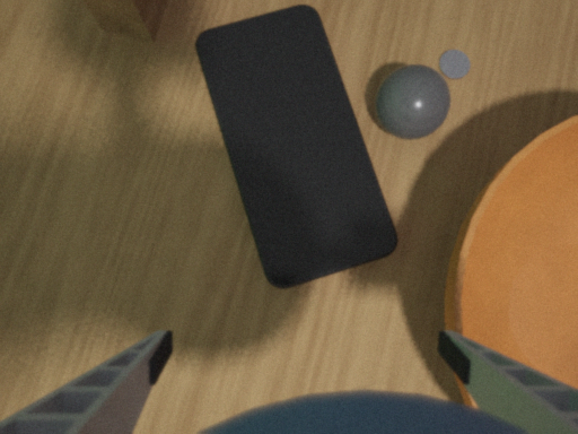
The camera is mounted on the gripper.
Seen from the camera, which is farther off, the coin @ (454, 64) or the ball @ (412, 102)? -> The coin
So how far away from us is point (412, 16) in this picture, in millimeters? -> 270 mm
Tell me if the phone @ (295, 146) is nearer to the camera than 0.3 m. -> Yes
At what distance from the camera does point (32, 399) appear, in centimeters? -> 22.9 cm
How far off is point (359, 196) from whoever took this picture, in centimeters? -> 24.2 cm
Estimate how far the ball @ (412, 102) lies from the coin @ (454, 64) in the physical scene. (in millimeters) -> 65 mm
